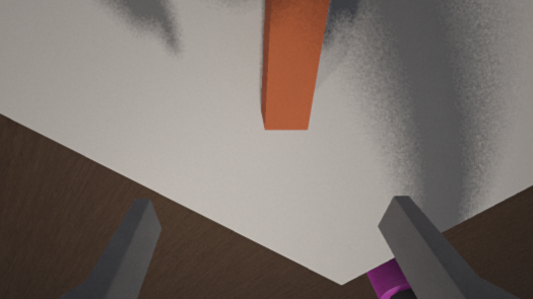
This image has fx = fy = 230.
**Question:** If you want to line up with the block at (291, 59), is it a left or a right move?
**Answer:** The side of the gripper that the block at (291, 59) is on is the right.

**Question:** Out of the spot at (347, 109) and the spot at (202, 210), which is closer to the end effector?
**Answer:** Considering the spot at (347, 109) and the spot at (202, 210), the one nearest the gripper tips turns out to be the spot at (347, 109).

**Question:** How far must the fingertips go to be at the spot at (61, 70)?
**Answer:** The separation between the fingertips and the spot at (61, 70) measures 21.3 cm.

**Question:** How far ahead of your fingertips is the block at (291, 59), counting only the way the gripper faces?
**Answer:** Depth-wise, along the approach, the block at (291, 59) lies in front of the fingers by 9.7 cm.

